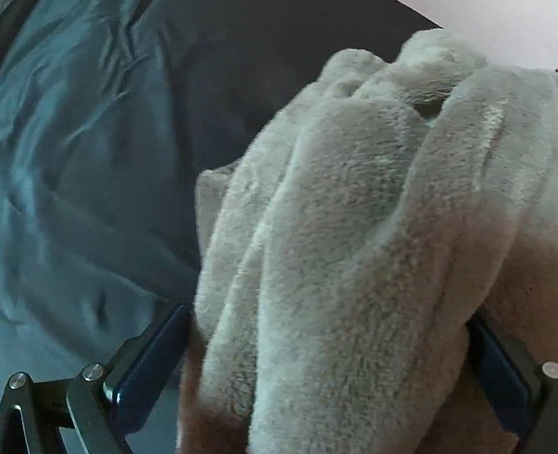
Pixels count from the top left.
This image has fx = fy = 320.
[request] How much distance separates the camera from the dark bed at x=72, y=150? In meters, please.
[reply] 0.126 m
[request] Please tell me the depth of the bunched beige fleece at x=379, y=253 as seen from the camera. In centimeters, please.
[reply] 7.2 cm
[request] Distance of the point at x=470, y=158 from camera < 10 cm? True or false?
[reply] true
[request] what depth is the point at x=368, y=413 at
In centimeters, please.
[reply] 6.7 cm
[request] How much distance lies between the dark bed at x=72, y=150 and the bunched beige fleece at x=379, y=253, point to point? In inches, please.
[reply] 5.7 in
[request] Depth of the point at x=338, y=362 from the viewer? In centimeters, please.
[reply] 7.0 cm
